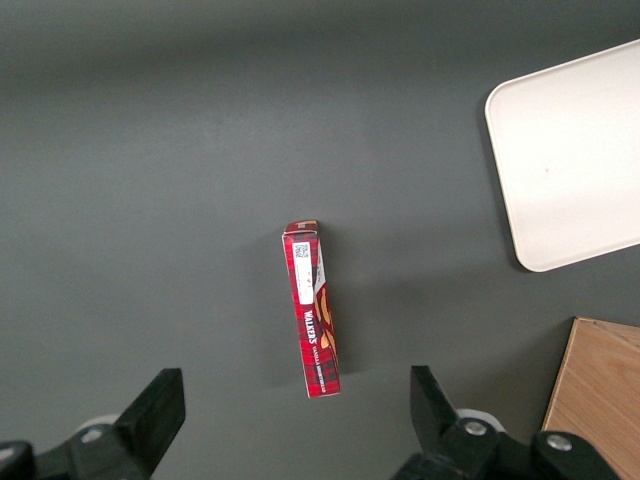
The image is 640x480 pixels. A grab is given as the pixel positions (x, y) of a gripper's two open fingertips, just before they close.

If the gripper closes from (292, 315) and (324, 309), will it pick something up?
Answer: Yes

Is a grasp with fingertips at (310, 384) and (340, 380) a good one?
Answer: No

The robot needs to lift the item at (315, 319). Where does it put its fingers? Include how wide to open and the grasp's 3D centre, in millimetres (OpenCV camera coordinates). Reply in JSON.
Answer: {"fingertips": [[290, 314], [327, 310]], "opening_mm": 48, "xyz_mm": [-17, 85, 490]}

